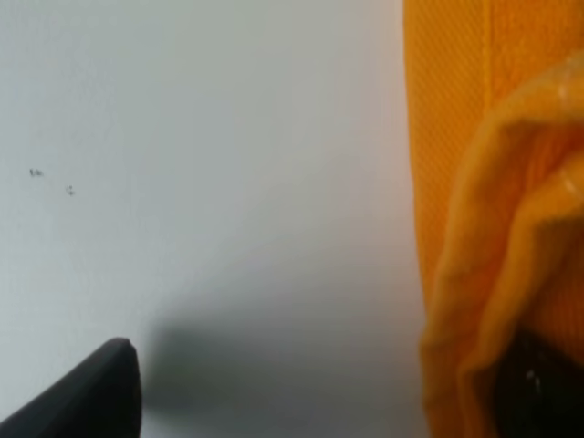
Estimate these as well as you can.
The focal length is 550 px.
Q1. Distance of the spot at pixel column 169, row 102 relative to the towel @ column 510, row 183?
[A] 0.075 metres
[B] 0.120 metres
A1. [A]

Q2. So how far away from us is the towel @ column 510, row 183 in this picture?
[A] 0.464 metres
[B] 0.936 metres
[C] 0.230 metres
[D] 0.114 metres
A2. [D]

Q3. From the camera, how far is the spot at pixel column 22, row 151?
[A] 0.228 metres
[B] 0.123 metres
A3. [B]

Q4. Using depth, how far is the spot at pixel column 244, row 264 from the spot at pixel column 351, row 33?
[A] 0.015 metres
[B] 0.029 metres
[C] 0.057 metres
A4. [C]

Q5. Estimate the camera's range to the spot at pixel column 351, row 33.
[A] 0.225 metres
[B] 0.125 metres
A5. [B]

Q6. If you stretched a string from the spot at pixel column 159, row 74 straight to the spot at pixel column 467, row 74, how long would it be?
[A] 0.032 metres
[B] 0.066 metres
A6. [B]

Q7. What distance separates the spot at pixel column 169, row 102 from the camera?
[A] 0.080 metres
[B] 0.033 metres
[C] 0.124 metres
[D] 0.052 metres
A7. [C]

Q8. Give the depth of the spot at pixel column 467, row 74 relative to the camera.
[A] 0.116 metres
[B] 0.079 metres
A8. [A]

